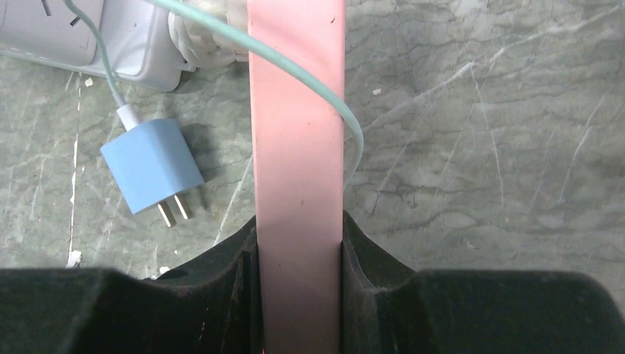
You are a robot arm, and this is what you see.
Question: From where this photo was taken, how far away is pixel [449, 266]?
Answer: 6.2 inches

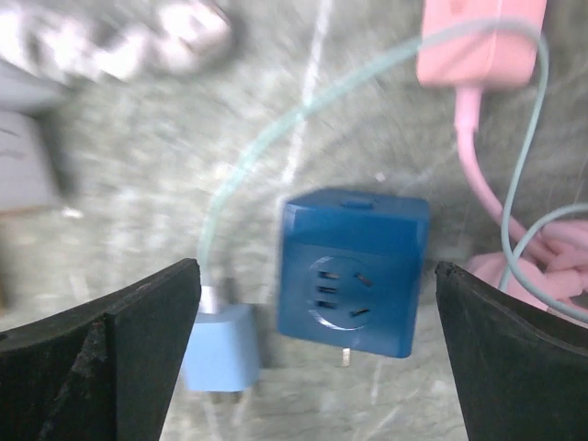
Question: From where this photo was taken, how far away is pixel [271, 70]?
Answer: 8.5 inches

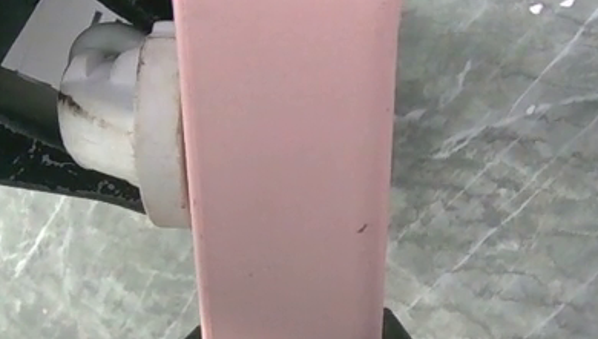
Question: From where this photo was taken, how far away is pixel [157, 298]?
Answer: 13.2 inches

